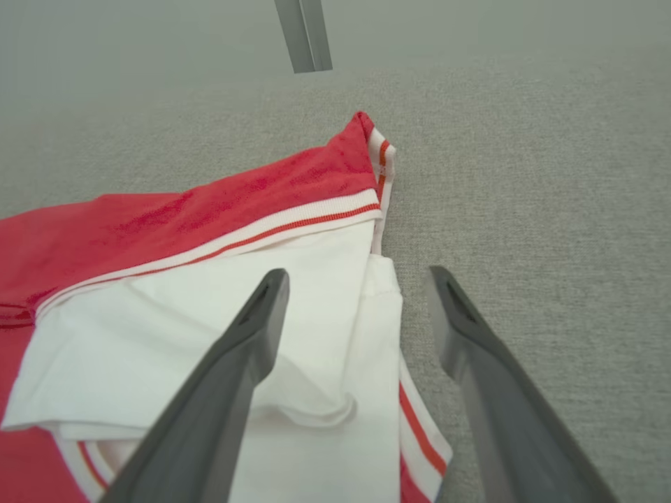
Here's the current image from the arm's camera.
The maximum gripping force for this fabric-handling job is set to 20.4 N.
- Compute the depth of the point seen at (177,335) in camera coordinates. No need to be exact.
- 132 mm
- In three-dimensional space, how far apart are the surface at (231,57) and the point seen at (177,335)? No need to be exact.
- 650 mm
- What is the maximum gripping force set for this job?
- 20.4 N
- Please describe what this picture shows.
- Two dark gripper fingers are positioned over a loosely folded red and white fabric item with red-striped trim, which lies on a grey surface.
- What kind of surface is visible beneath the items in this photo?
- A plain grey surface
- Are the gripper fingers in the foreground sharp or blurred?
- They are blurred
